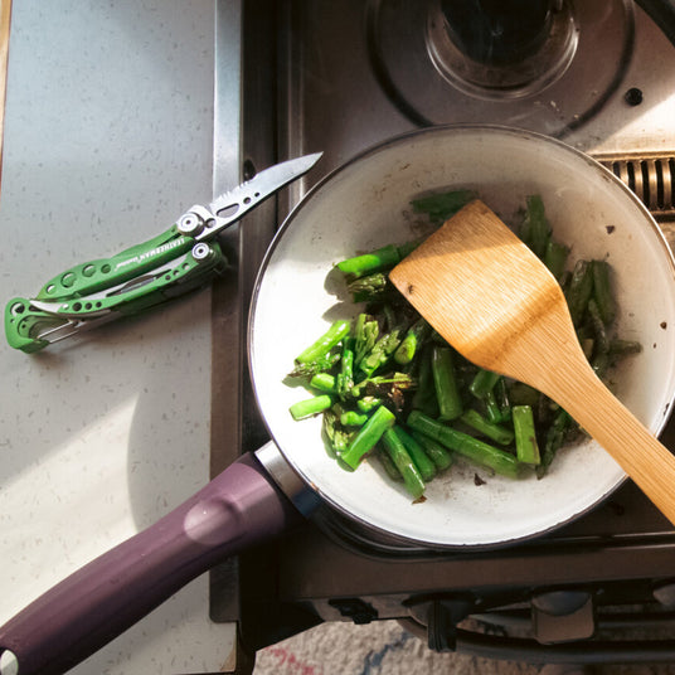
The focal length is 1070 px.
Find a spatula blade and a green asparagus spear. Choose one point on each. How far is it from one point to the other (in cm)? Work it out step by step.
Spatula blade: pixel (486, 292), depth ~ 52.6 cm
Green asparagus spear: pixel (466, 445), depth ~ 53.5 cm
Offset in the image plane ~ 7.7 cm
Depth offset = 53.5 - 52.6 = 0.9 cm
Distance = sqrt(offset in the image plane**2 + depth offset**2) = sqrt(7.7**2 + 0.9**2) = 7.8 cm
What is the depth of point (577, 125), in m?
0.57
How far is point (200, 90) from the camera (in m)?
0.60
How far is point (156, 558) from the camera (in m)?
0.49
